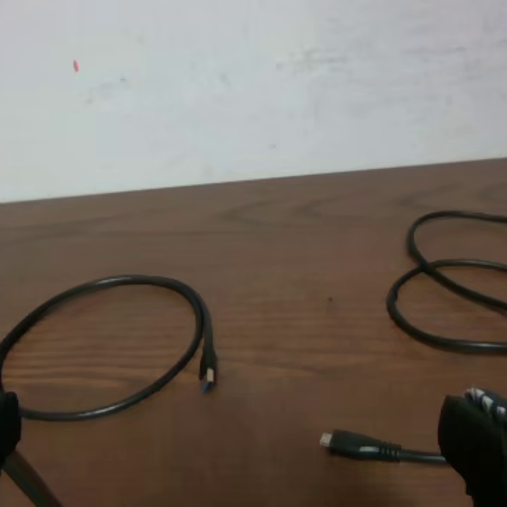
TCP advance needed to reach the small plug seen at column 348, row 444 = 12 centimeters
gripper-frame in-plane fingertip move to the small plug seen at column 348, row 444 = 7 centimeters to the right; 15 centimeters down
